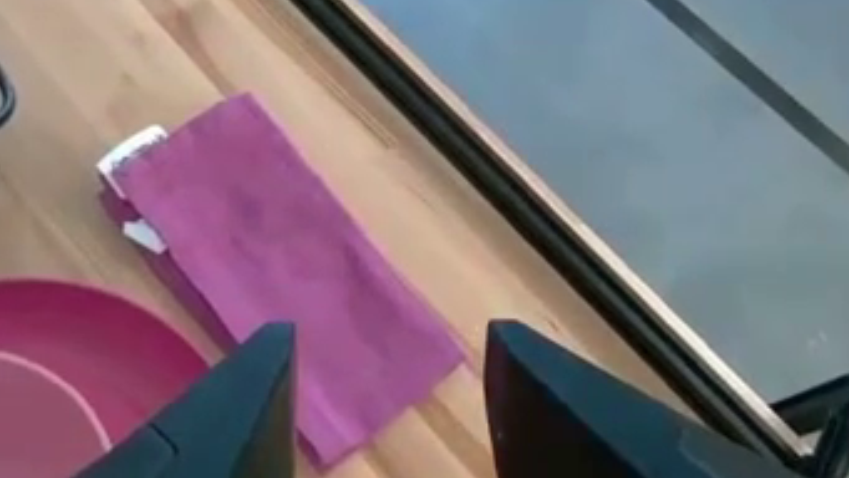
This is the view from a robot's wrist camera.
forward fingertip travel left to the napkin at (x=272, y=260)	14.7 in
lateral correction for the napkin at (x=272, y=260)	Left 1.5 in
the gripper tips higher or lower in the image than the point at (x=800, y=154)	Lower
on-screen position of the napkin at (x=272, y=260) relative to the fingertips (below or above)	Above
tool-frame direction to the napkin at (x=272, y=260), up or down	Down
